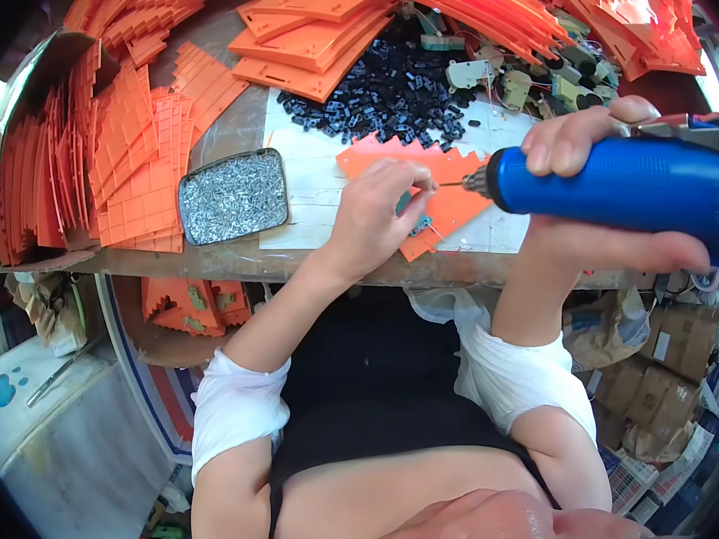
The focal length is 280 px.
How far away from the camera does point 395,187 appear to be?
0.200m

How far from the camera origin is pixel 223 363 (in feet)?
0.898

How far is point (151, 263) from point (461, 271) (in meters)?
0.411

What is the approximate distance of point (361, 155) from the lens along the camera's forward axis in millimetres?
273

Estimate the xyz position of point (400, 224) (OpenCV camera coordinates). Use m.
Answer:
(0.034, -0.038, 0.232)

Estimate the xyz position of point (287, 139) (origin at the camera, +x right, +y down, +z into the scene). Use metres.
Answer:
(-0.084, -0.150, 0.287)

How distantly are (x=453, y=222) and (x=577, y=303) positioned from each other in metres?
0.887

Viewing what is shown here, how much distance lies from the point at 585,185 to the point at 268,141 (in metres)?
0.308

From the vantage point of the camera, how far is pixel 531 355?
0.228m

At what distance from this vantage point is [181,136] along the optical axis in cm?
25.7

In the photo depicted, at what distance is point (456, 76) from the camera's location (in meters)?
0.255

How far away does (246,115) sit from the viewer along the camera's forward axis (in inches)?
10.97

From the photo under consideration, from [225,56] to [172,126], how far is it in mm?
121

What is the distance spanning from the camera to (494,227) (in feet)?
1.038

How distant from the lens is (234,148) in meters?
0.284

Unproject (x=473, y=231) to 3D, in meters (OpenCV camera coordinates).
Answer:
(0.139, -0.047, 0.316)
